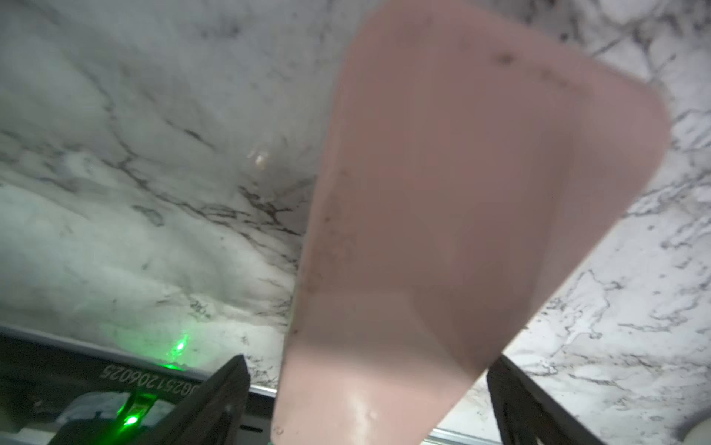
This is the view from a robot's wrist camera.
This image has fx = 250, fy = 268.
deeper object, the spot at (638, 350) vs the spot at (608, 252)	the spot at (638, 350)
camera range to the spot at (66, 68)	0.063 m
viewer distance to the spot at (340, 67)	0.063 m
